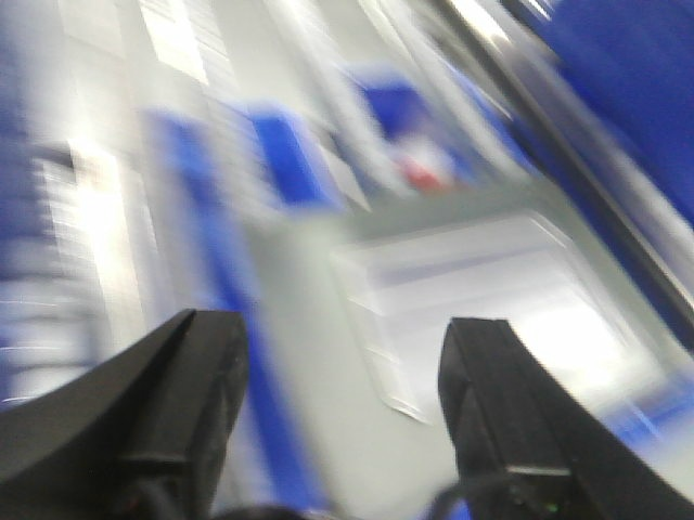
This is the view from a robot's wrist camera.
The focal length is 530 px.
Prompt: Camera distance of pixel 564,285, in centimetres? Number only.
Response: 52.4

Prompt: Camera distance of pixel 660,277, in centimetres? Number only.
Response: 56.0

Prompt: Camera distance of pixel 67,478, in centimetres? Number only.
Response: 6.6

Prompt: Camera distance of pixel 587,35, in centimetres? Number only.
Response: 69.1

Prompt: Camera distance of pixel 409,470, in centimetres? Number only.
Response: 35.8

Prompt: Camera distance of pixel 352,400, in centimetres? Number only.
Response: 38.0

